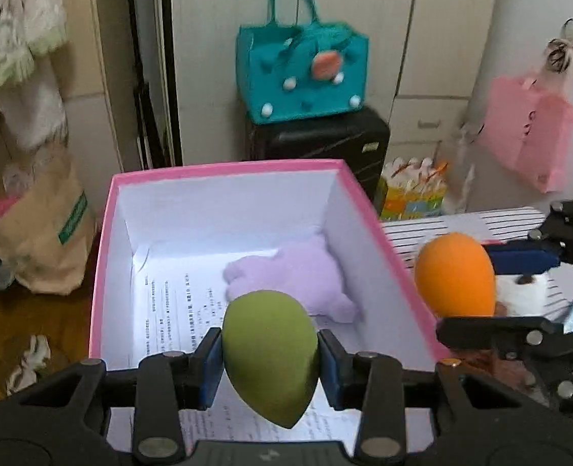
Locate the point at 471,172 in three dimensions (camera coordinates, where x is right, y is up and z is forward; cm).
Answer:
(65.9, 22.1, 122.9)

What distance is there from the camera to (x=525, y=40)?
0.905 meters

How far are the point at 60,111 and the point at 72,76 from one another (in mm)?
104

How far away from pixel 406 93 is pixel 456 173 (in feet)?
1.152

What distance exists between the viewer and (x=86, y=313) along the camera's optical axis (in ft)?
3.418

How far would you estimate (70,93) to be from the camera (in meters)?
0.904

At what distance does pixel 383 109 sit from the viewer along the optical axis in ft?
3.770

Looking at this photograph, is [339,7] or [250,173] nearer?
[250,173]

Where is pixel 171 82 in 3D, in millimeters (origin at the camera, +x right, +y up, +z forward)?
(-224, 300, 687)

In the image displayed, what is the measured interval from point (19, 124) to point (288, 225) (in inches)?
33.98

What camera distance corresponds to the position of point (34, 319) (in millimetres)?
986

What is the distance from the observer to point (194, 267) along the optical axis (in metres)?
0.367

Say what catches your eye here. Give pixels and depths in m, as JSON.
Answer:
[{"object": "green teardrop sponge", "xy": [271, 355], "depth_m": 0.134}, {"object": "white plush", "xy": [522, 294], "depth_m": 0.305}, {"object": "teal handbag", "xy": [304, 73], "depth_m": 0.799}, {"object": "black suitcase", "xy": [319, 144], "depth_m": 0.888}, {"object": "lilac plush", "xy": [304, 276], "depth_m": 0.334}, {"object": "pink bag", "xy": [528, 134], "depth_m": 0.913}]

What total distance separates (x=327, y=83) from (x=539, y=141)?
624 millimetres

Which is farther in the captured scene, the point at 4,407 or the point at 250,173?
the point at 250,173

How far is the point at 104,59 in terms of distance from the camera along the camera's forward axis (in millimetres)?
886

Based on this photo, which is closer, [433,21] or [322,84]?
[322,84]

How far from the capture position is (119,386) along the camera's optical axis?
85mm
